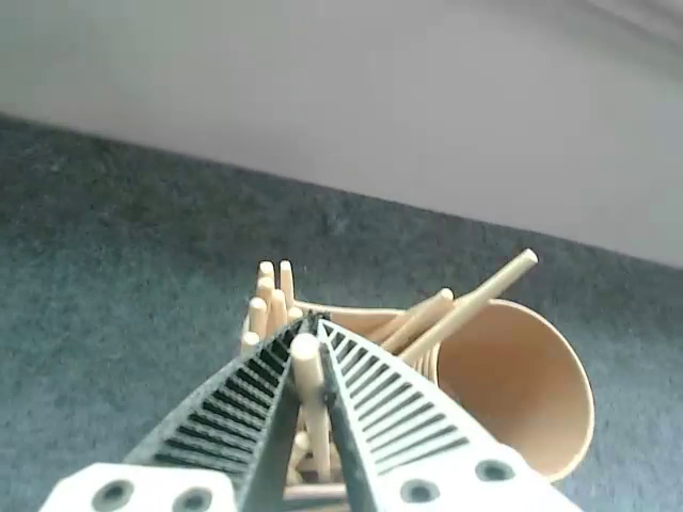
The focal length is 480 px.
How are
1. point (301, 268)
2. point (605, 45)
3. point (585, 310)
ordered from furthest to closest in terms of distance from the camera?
point (585, 310) > point (301, 268) > point (605, 45)

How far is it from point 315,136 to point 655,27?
0.769 ft

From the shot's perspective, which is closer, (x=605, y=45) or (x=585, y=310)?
(x=605, y=45)

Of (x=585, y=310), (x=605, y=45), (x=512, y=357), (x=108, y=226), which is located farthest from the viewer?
(x=585, y=310)

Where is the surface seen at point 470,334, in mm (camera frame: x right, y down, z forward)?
(62, 38, 232)

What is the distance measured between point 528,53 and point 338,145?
0.15m

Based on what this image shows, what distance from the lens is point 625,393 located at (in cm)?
45.1

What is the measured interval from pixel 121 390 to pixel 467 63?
0.31 metres

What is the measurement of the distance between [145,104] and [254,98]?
0.272 ft

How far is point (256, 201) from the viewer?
1.345 feet

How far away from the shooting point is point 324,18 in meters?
0.30

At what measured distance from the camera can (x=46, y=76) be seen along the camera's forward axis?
1.125 ft

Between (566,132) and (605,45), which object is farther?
(566,132)

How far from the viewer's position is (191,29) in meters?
0.31

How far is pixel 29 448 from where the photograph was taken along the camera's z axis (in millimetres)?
273

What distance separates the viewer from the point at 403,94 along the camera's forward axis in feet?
1.15

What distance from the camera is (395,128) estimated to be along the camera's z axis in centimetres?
38.1

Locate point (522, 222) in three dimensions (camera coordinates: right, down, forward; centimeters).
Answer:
(18.4, -3.4, 49.2)

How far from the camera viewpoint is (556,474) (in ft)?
0.61

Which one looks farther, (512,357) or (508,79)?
(508,79)

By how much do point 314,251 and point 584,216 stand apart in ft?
0.91

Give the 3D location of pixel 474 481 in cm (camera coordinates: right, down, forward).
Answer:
(2.0, 3.4, 7.3)

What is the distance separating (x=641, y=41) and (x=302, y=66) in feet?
0.72
